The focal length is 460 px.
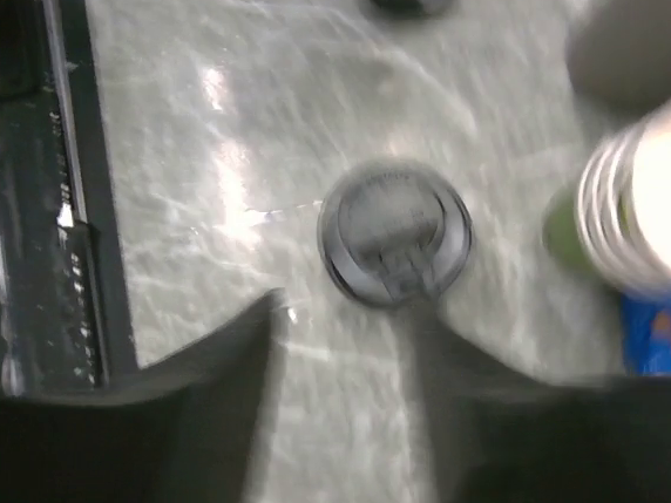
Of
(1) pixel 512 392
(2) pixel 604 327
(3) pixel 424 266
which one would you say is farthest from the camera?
(2) pixel 604 327

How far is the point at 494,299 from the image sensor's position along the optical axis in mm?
366

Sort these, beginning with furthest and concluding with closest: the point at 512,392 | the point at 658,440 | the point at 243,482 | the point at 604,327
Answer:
the point at 604,327 > the point at 243,482 > the point at 512,392 > the point at 658,440

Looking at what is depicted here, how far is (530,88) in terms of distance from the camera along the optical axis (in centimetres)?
37.5

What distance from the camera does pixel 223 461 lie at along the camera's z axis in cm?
8.6

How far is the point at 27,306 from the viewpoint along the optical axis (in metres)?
0.396

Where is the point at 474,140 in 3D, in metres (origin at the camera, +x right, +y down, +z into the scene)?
(0.116, -0.093, 0.377)

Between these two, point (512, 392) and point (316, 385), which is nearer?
point (512, 392)

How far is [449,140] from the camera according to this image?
0.378 meters

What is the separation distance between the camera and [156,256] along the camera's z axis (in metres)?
0.394

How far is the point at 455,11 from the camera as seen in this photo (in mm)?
386

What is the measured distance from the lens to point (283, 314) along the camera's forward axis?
0.381 m

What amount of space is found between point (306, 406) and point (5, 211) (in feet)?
1.000

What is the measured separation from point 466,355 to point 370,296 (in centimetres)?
16.3

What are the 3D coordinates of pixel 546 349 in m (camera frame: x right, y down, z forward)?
(0.168, 0.079, 0.360)

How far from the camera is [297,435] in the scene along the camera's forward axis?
1.223 ft

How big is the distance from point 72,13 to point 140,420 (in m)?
0.481

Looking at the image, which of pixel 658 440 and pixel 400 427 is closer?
pixel 658 440

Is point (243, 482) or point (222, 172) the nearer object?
point (243, 482)

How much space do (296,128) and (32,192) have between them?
233mm

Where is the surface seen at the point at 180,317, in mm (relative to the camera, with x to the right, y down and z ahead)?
(-128, 54, 388)

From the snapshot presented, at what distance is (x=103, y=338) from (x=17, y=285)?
0.087 m

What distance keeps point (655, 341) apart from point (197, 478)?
1.116 feet
